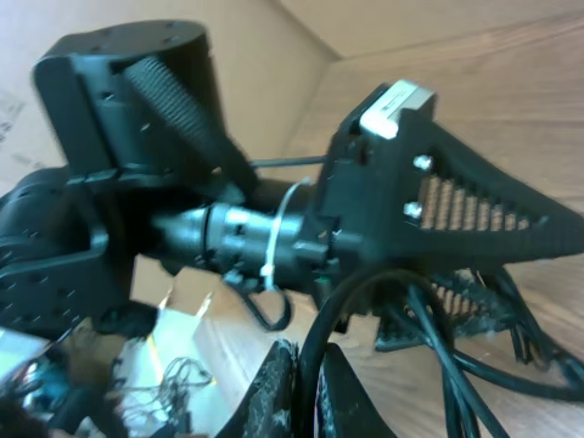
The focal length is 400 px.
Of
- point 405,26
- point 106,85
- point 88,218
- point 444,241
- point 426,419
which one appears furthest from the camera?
point 405,26

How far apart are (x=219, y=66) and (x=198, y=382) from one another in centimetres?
223.8

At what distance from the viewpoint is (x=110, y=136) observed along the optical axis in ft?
0.563

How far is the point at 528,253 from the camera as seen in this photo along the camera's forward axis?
0.437 ft

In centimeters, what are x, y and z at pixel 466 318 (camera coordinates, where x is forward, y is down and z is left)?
(20.2, 5.2, -9.2)

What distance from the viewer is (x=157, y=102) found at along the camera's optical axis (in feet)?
0.515

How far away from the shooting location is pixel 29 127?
0.783 m

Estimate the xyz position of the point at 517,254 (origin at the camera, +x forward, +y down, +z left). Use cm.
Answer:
(13.3, 1.3, -7.9)

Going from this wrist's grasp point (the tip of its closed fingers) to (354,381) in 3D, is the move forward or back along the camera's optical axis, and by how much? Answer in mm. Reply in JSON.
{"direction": "back", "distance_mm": 22}

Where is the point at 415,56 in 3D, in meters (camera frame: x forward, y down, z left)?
(0.754, -0.318, -0.242)

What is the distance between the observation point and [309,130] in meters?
0.983

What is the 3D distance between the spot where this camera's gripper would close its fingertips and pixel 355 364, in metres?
0.514

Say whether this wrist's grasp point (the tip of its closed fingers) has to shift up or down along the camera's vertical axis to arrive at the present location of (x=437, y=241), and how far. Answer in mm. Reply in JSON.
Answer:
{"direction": "up", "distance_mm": 27}

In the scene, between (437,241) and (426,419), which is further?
(426,419)

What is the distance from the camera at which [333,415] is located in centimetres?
6.3

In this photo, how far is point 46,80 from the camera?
0.157m

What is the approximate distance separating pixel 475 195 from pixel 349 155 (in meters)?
0.052

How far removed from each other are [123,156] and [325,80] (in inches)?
36.47

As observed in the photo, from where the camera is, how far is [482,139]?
548mm

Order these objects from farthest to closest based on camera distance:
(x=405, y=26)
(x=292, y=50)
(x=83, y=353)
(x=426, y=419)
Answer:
(x=83, y=353) → (x=292, y=50) → (x=405, y=26) → (x=426, y=419)

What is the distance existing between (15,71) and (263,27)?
51.4cm

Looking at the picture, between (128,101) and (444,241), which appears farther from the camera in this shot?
(128,101)

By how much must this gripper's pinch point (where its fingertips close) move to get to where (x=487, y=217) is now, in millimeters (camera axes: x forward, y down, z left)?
(52, -35, -69)

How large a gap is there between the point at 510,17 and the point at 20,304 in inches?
27.31

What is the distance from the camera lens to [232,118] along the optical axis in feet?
3.175

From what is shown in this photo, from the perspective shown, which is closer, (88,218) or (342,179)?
(342,179)

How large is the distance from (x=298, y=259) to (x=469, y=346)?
0.367 m
